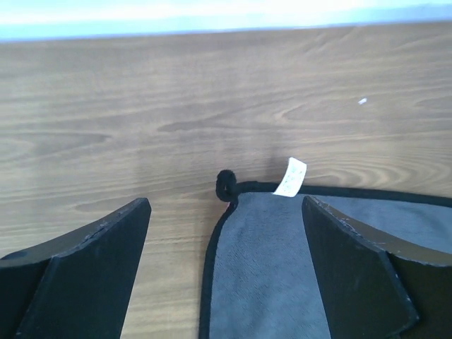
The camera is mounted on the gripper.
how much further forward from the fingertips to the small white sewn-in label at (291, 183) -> 7.8 centimeters
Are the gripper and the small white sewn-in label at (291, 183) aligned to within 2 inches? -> nope
